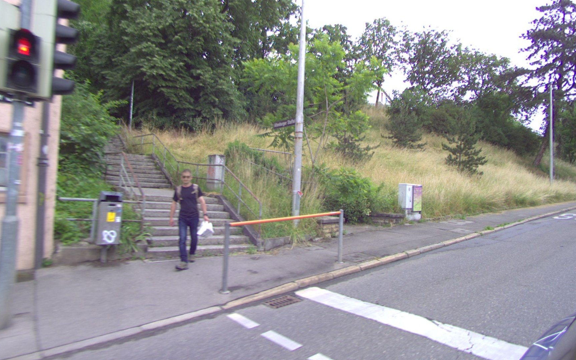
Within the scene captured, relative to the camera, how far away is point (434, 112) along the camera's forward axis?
131 ft

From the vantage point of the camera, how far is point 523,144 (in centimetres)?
4039

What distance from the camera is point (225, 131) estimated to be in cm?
1917

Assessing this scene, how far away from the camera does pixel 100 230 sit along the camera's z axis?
5300 millimetres

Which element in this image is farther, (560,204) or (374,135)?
(374,135)

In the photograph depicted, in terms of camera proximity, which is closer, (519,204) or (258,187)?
(258,187)

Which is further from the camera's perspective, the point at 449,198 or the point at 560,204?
the point at 560,204

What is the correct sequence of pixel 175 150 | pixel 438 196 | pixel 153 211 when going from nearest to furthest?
pixel 153 211
pixel 438 196
pixel 175 150

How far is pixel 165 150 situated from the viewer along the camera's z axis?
12.9 meters

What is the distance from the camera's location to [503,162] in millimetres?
34039

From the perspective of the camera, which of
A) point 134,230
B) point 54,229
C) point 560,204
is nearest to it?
point 54,229

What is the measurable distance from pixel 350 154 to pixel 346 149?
8.34 feet

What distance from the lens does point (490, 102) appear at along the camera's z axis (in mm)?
44256

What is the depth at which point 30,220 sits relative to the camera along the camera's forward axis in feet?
16.5

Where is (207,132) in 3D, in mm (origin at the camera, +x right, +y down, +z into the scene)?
(-4466, -2521, 18132)

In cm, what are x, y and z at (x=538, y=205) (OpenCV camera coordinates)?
(1506, 146, 2035)

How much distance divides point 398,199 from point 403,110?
21139 millimetres

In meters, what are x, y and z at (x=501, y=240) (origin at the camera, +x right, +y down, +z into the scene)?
(5.69, 1.55, 8.99)

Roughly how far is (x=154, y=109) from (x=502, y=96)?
42444 mm

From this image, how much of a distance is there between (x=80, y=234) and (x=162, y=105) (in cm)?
1552

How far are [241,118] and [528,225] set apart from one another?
19.0 m

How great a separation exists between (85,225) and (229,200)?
3670mm

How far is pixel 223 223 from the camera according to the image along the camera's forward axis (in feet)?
26.3
